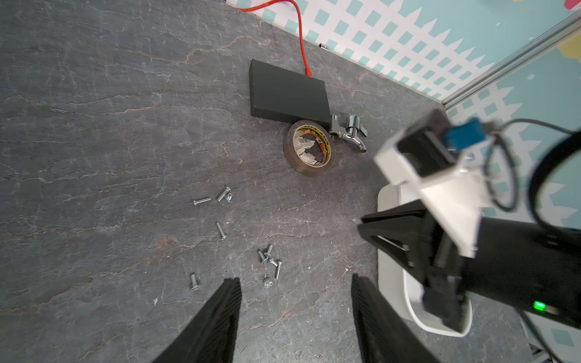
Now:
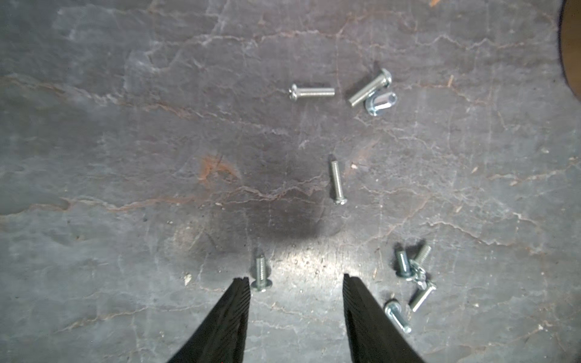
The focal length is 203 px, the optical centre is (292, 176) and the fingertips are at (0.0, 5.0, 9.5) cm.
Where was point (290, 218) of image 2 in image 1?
[204, 252]
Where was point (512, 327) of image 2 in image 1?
[332, 274]
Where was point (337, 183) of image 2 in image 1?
[221, 231]
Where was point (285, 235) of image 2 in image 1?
[203, 261]
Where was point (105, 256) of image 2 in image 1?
[109, 301]
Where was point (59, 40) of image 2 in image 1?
[96, 211]
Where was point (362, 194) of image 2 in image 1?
[234, 233]
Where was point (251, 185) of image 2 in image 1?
[183, 243]
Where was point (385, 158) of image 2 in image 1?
[239, 216]
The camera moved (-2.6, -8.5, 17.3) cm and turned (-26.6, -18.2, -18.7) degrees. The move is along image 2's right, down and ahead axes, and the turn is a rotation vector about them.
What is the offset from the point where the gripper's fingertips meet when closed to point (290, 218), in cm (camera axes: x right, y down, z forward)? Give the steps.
Match in image 1: (204, 252)
Lens distortion: small, but non-square pixels can throw off triangulation
Estimated depth ≈ 11.2 cm
Right of the camera = (x - centre x) · depth / focal length = (290 - 292) · 11.2 / 203 = -0.1 cm
Down from the camera = (y - centre y) · depth / focal length = (218 - 176) · 11.2 / 203 = 2.3 cm
From the fingertips = (right, down, depth) - fingertips = (-0.1, 2.3, 11.2) - (0.0, 5.0, 9.5) = (-0.1, -2.7, 1.7) cm
Between the fingers? no
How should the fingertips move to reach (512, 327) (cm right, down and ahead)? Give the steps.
Match in image 1: (332, 274)
Lens distortion: small
Without the rotation = (332, 274) rotated by (26.6, 18.2, 18.7) degrees = (377, 195)
Parallax in x = 377 - 512 = -135 px
Pixels from centre = 377 - 292 = 85 px
Depth = (focal length · move right - pixels from centre · move ahead) / parallax = (203 · (-2.6) - 85 · 17.3) / (-135) = (-527.8 - 1470.5) / (-135) = -1998.3 / (-135) = 14.8 cm
Right of the camera ≈ 16.1 cm
Down from the camera ≈ 10.4 cm
From the fingertips = (right, down, depth) - fingertips = (16.1, 10.4, 14.8) - (0.0, 5.0, 9.5) = (16.1, 5.4, 5.3) cm
Between the fingers? no
